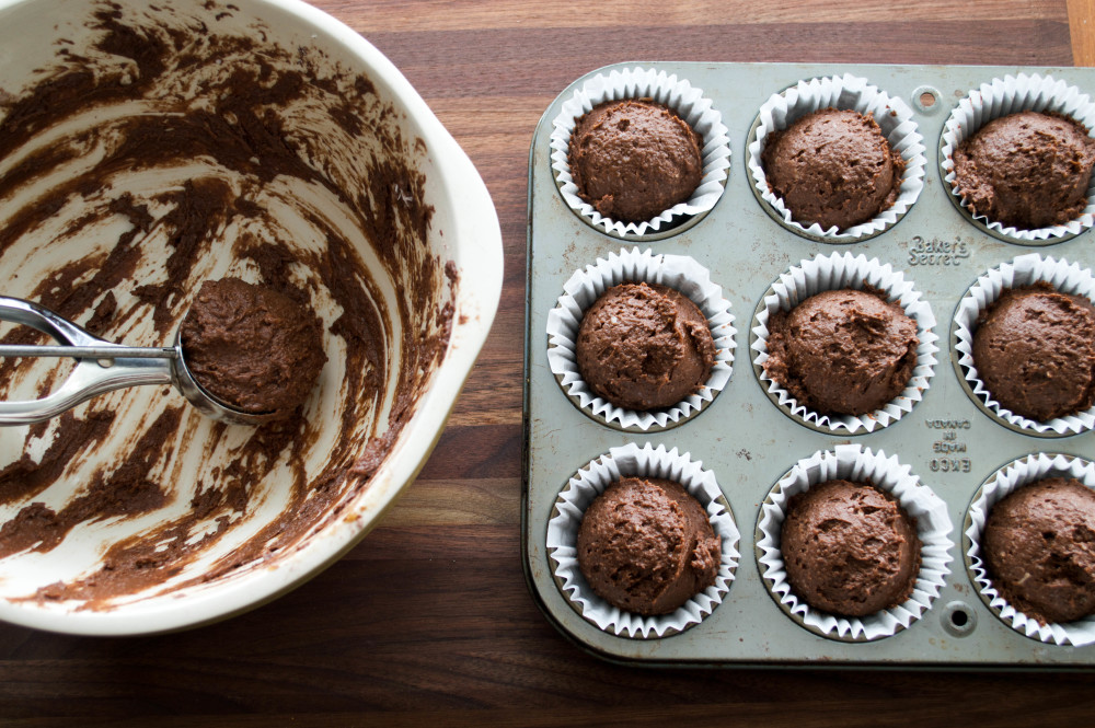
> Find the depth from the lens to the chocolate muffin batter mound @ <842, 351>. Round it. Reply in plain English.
About 32 cm.
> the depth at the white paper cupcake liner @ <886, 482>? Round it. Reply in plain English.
33 cm.
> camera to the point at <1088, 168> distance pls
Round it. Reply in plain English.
The camera is 34 cm from the point at <1088, 168>.
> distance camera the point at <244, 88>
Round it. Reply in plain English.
I'd estimate 31 cm.
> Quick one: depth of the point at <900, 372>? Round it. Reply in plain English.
That's 33 cm.
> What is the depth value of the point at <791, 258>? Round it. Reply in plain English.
About 33 cm from the camera.
